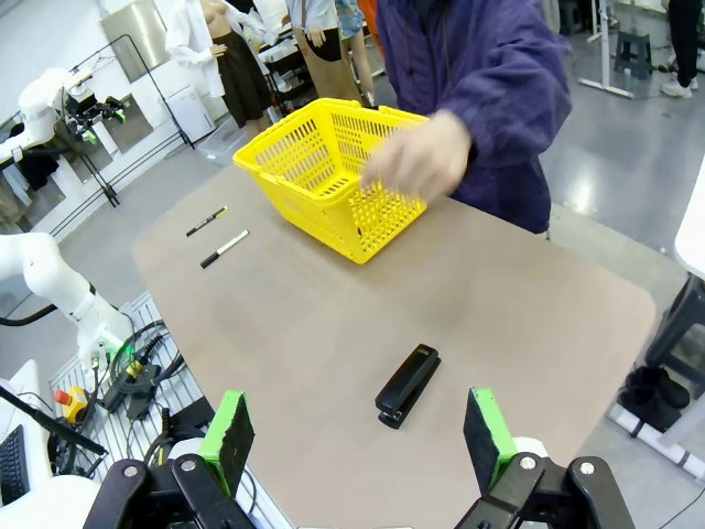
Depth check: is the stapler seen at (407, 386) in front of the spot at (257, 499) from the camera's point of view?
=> yes
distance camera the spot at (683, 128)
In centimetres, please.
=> around 201.5 cm
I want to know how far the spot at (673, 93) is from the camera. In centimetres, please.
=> around 227.0 cm
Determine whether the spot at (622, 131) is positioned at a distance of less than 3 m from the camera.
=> yes
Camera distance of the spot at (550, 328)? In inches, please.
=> around 20.9 in
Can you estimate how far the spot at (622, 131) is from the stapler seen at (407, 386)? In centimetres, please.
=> around 267.1 cm
